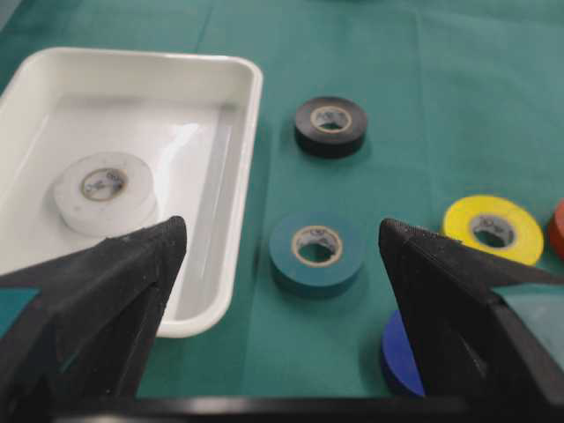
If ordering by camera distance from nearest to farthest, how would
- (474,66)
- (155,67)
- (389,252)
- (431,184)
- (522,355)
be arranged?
(522,355)
(389,252)
(431,184)
(155,67)
(474,66)

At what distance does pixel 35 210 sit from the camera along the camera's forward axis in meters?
0.455

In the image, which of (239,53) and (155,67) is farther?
(239,53)

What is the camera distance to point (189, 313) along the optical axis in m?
0.395

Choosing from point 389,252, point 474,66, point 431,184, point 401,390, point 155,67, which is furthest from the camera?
point 474,66

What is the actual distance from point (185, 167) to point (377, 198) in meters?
0.168

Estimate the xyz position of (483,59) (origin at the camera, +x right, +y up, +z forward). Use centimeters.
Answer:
(22.7, 16.1, 61.1)

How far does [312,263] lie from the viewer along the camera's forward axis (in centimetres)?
40.6

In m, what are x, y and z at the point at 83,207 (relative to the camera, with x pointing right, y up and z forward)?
(-0.148, -0.001, 0.431)

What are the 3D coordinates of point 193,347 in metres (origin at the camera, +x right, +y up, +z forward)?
(-0.055, -0.095, 0.380)

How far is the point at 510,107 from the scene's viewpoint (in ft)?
1.829

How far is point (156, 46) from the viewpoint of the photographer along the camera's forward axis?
61.2 cm

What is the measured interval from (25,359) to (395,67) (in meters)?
0.563

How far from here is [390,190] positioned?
1.572ft

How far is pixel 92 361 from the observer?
0.417 feet

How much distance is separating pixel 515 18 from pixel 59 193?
21.77 inches

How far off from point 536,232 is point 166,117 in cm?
33.9

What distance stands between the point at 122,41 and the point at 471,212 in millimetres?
411

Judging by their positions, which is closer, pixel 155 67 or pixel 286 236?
pixel 286 236

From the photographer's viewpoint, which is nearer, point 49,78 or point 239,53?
point 49,78

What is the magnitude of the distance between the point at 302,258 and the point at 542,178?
0.772 feet

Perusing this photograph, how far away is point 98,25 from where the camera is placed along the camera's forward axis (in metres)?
0.635

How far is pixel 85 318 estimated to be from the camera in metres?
0.098
